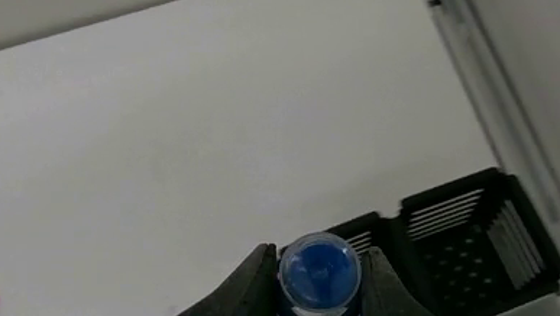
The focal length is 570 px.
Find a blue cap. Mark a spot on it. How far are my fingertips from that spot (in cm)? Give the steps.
Where the fingertips would meet: pixel (318, 260), depth ≈ 14.9 cm
Blue cap: pixel (320, 267), depth ≈ 12.2 cm
Forward = object depth - fingertip depth = 12.2 - 14.9 = -2.7 cm
Right of the fingertips ≈ 0.1 cm
Down from the fingertips ≈ -0.2 cm
Distance = √(forward² + right² + down²) = √((-2.7)² + 0.1² + (-0.2)²) = 2.7 cm
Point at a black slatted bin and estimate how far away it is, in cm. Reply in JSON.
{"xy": [488, 255], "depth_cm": 43.1}
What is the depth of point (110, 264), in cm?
46.3
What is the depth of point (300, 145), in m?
0.495
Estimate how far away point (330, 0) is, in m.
0.548
